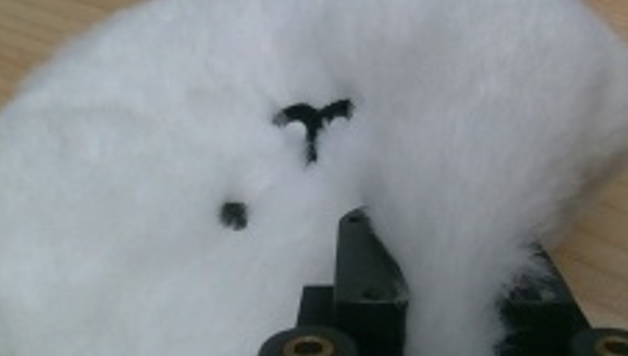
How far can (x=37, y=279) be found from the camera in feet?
0.34

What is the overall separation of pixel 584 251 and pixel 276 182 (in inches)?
2.50

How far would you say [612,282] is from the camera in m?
0.11

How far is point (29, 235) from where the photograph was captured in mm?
110

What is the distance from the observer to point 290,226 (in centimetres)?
10.7

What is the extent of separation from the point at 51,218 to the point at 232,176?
0.105 feet

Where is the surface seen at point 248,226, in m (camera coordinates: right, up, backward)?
(-0.011, -0.009, -0.108)

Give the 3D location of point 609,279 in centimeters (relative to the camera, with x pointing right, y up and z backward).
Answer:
(5.8, -2.0, -11.3)

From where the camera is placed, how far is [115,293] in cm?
10.3

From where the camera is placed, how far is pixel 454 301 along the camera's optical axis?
3.01 inches

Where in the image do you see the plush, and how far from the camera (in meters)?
[251, 209], 0.110 meters

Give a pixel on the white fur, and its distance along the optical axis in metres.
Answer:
(445, 318), 0.076 metres

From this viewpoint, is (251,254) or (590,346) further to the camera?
(251,254)

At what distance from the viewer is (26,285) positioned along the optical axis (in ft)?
0.34

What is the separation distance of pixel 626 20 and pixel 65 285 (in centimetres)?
14.5

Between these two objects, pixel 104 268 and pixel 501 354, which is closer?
pixel 501 354

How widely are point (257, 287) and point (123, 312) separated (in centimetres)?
2.2

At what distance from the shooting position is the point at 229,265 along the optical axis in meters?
0.10
